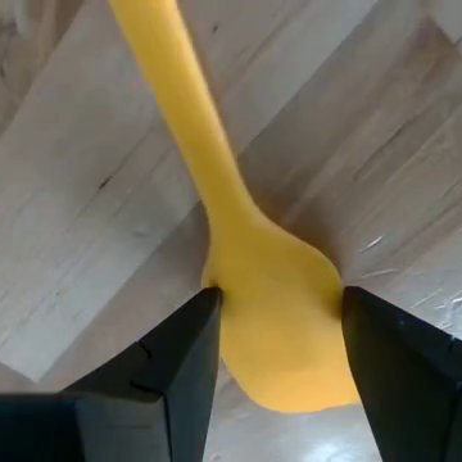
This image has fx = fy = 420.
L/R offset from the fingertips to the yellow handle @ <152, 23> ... Left by 2.8 cm
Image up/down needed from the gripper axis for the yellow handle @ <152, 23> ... Up
